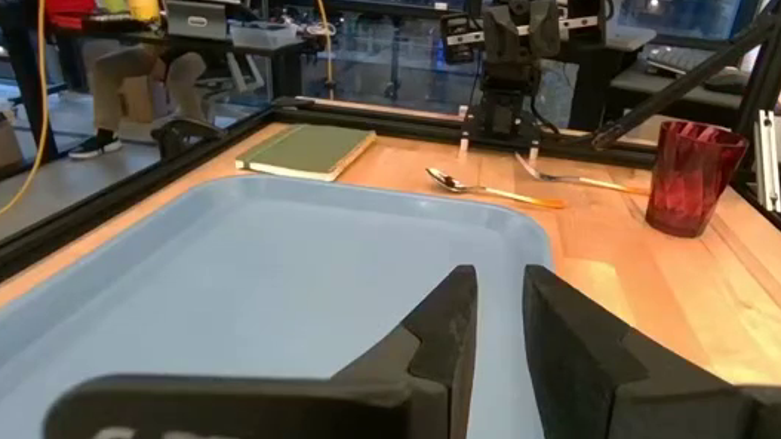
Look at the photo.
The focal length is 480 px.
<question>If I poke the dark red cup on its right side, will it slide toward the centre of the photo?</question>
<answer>Yes.</answer>
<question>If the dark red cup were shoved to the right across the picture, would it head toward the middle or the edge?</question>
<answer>The edge.</answer>
